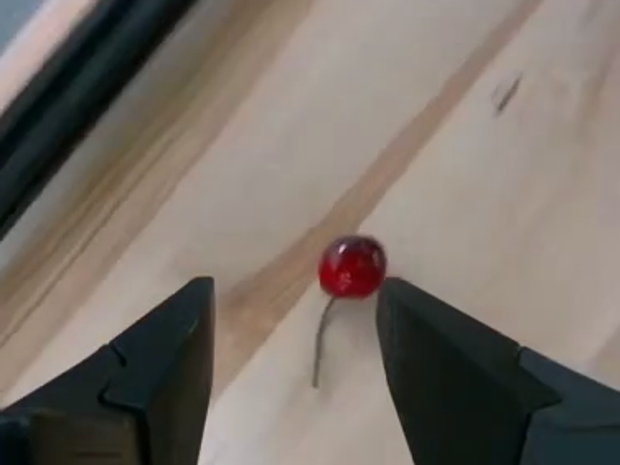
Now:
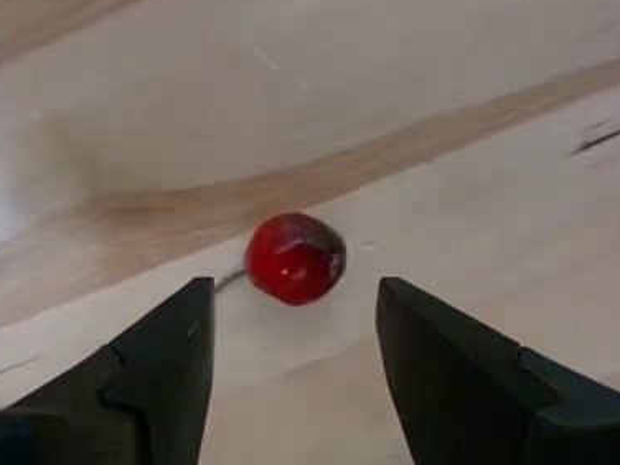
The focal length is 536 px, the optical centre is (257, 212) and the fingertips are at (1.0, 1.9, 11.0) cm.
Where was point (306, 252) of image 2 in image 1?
[350, 252]
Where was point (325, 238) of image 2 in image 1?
[363, 241]
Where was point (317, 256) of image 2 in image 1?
[361, 254]
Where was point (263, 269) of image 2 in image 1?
[330, 280]
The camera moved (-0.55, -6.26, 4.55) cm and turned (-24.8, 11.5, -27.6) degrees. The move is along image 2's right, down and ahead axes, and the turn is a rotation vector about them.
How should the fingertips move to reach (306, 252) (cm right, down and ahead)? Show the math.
Match in image 1: (350, 252)
Lens distortion: small
Without the rotation = (350, 252) rotated by (24.8, -11.5, 27.6) degrees = (273, 36)
Shift in y = 36 - 252 = -216 px
Pixels from centre = 36 - 212 = -176 px
Depth = (focal length × move down - pixels from centre × move ahead) / shift = (536 × (-6.26) - (-176) × 4.55) / (-216) = (-3355.36 - (-800.8)) / (-216) = -2554.56 / (-216) = 11.8 cm
Right of the camera = (x - centre x) × depth / focal length = (306 - 257) × 11.8 / 536 = 1.1 cm
Down from the camera = (y - centre y) × depth / focal length = (252 - 212) × 11.8 / 536 = 0.9 cm
Offset = (right, down, depth) - fingertips = (1.1, 0.9, 11.8) - (1.0, 1.9, 11.0) = (0.1, -1.0, 0.8) cm
Would the fingertips close on that exact spot? maybe
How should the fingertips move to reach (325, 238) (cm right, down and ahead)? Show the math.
Match in image 1: (363, 241)
Lens distortion: small
Without the rotation = (363, 241) rotated by (24.8, -11.5, 27.6) degrees = (290, 32)
Shift in y = 32 - 238 = -206 px
Pixels from centre = 32 - 212 = -180 px
Depth = (focal length × move down - pixels from centre × move ahead) / shift = (536 × (-6.26) - (-180) × 4.55) / (-206) = (-3355.36 - (-819)) / (-206) = -2536.36 / (-206) = 12.3 cm
Right of the camera = (x - centre x) × depth / focal length = (325 - 257) × 12.3 / 536 = 1.6 cm
Down from the camera = (y - centre y) × depth / focal length = (238 - 212) × 12.3 / 536 = 0.6 cm
Offset = (right, down, depth) - fingertips = (1.6, 0.6, 12.3) - (1.0, 1.9, 11.0) = (0.6, -1.3, 1.3) cm
Would the fingertips close on that exact spot? no
